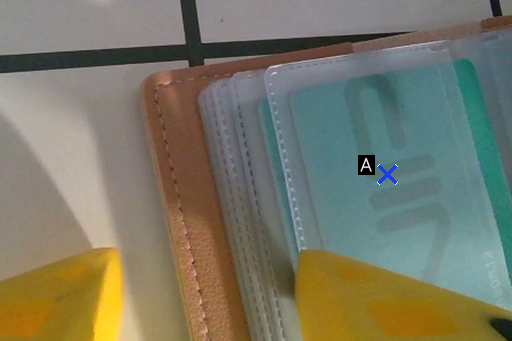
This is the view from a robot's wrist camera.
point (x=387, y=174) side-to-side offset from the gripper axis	right: 42 mm
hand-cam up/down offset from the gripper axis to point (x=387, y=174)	up: 12 mm
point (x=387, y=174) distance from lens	105 mm
